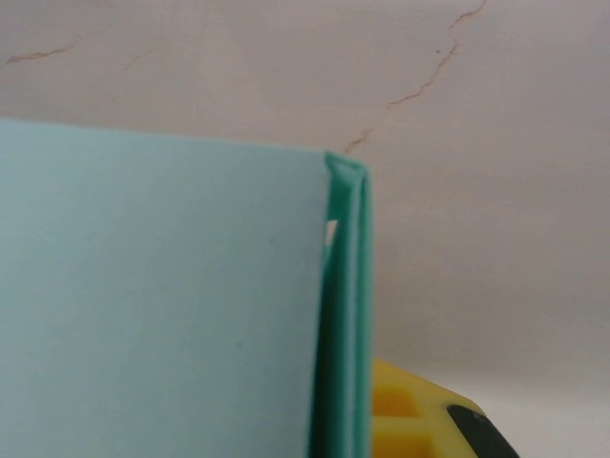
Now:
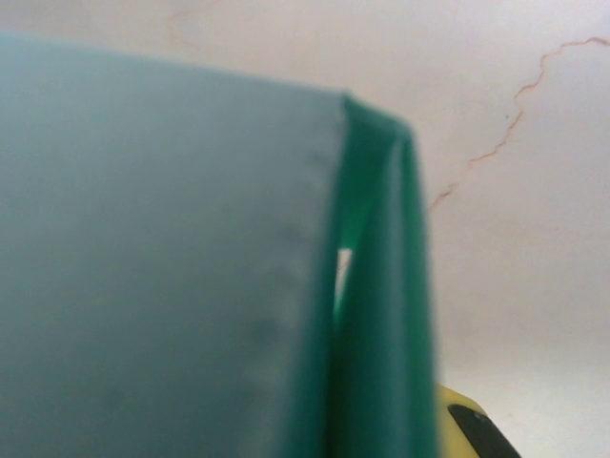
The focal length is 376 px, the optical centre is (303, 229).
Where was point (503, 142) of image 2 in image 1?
[431, 81]
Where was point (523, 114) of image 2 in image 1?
[458, 46]
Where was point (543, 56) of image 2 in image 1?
out of view
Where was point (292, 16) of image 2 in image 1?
out of view
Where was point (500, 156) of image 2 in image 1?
[426, 98]
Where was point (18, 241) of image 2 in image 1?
out of view
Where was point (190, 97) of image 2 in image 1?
[109, 59]
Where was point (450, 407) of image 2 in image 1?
on the gripper
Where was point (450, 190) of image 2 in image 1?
[363, 137]
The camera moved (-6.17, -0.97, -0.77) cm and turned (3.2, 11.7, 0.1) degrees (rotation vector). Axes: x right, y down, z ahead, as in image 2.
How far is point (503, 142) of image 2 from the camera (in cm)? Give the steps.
Same point in image 1: (431, 81)
Lens distortion: small
With the camera's turn undone = (431, 81) rotated by (-3.2, -11.7, -0.1) degrees = (348, 111)
Parallax in x = 348 - 503 = -155 px
Pixels from centre = 348 - 303 = 45 px
Depth = (focal length * move right - pixels from centre * move ahead) / parallax = (376 * (-6.17) - 45 * (-0.77)) / (-155) = (-2319.92 - (-34.65)) / (-155) = -2285.27 / (-155) = 14.7 cm
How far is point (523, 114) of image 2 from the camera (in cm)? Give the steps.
Same point in image 1: (458, 46)
Lens distortion: small
With the camera's turn undone = (458, 46) rotated by (-3.2, -11.7, -0.1) degrees = (371, 81)
Parallax in x = 371 - 523 = -152 px
Pixels from centre = 371 - 303 = 68 px
Depth = (focal length * move right - pixels from centre * move ahead) / parallax = (376 * (-6.17) - 68 * (-0.77)) / (-152) = (-2319.92 - (-52.36)) / (-152) = -2267.56 / (-152) = 14.9 cm
